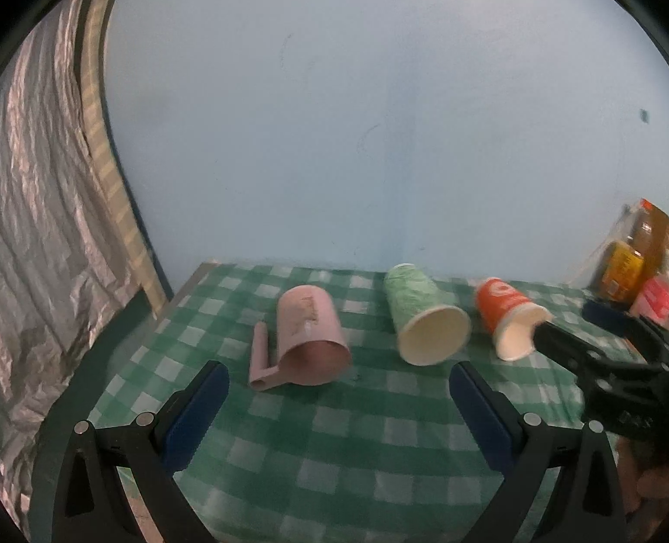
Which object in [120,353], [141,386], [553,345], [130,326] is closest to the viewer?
[553,345]

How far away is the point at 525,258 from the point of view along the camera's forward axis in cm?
41.7

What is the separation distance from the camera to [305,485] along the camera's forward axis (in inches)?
6.87

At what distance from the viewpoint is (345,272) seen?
0.451 m

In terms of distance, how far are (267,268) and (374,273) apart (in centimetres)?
18.6

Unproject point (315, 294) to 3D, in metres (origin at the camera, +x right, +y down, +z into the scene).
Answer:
(-0.021, 0.026, 0.296)

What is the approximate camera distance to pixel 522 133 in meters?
0.299

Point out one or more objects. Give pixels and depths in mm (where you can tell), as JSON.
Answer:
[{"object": "green checked tablecloth", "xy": [339, 461], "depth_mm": 197}, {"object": "silver curtain", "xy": [40, 252]}, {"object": "green paper cup", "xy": [420, 313], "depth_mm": 257}, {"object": "pink handled cup", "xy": [307, 339], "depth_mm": 234}, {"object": "orange paper cup", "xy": [506, 313], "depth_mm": 274}]

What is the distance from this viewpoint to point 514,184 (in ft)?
1.143

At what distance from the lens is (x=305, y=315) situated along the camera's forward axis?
262 mm

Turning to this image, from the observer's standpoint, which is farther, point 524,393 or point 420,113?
point 420,113

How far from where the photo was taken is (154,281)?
0.439m

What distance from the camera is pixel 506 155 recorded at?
1.068ft

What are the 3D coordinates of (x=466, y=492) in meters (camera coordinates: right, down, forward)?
(0.121, 0.200, 0.156)

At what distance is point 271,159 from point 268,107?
0.084 m

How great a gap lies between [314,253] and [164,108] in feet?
1.265

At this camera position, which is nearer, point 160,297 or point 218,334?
point 218,334

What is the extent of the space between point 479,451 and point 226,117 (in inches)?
21.29
